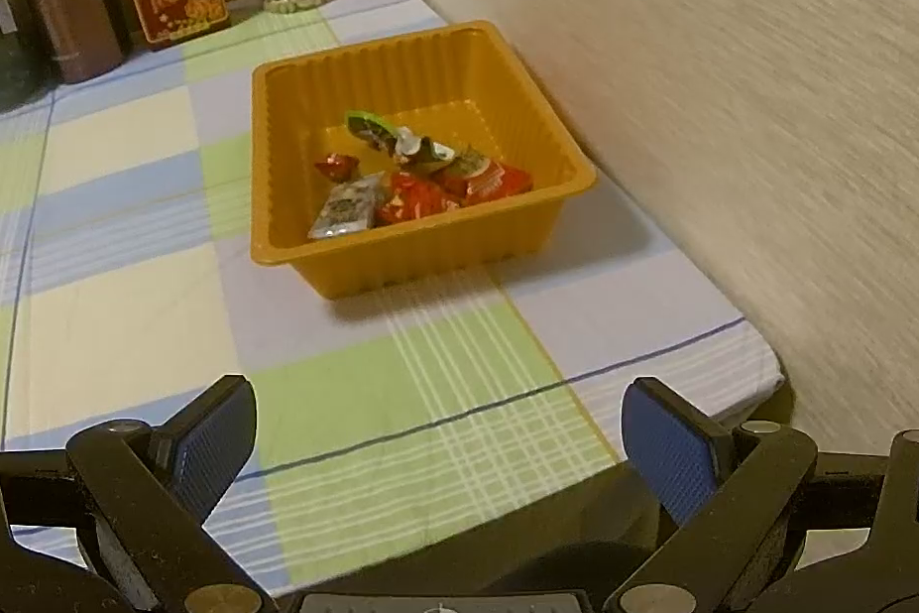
(1) Would a 50 cm slot accommodate the orange tray widthwise?
Solution: Yep.
(2) need distance the snacks at x=411, y=179 to the orange tray at x=283, y=160
Solution: 9.7 cm.
(3) What's the camera depth reading for the snacks?
Solution: 54.0 cm.
(4) For this image, determine the depth of the orange tray.
Solution: 54.2 cm.
